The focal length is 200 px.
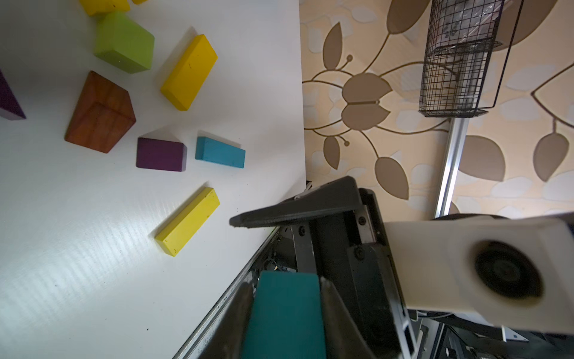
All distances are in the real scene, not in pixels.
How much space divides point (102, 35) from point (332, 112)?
569 millimetres

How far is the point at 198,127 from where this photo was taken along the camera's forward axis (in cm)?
26.6

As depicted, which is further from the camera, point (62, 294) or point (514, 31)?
point (514, 31)

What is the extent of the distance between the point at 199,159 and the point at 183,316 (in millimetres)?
199

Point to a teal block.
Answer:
(284, 314)

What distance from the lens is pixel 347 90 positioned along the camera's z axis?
60.2cm

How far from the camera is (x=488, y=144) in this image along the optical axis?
19.57 inches

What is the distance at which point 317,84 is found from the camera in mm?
632

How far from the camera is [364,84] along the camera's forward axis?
0.577m

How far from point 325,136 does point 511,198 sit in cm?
50.4

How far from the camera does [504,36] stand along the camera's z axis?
0.423 meters

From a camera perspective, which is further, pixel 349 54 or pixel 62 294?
pixel 349 54

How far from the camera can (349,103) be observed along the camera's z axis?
0.611 m

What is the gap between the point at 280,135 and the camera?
19.01 inches

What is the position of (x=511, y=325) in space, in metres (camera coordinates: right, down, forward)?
(0.095, 0.058, 0.084)

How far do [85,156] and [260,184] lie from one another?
0.278 meters

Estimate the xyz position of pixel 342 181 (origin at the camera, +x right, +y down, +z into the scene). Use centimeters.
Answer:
(4.0, 0.2, 14.3)

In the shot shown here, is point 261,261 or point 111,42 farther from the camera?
point 261,261
